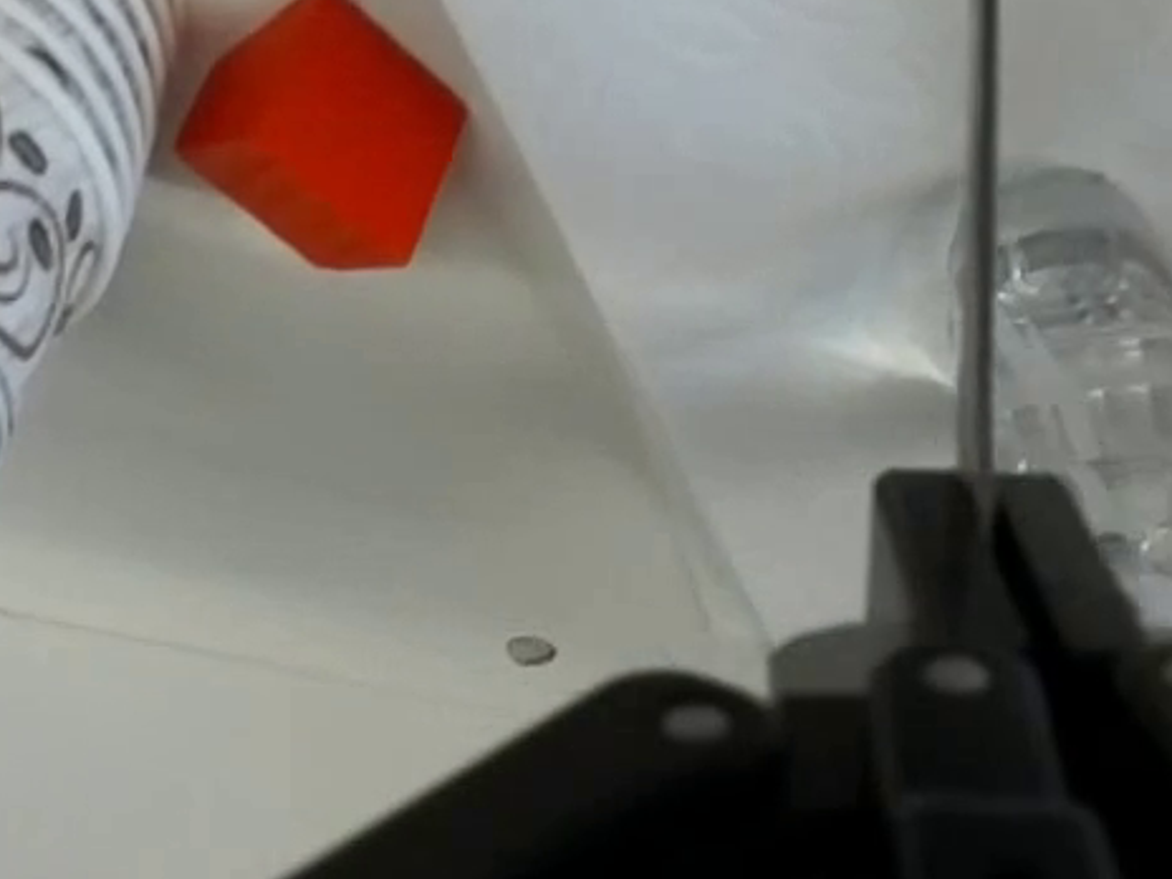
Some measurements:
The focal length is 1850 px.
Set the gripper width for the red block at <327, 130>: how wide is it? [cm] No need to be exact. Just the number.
5

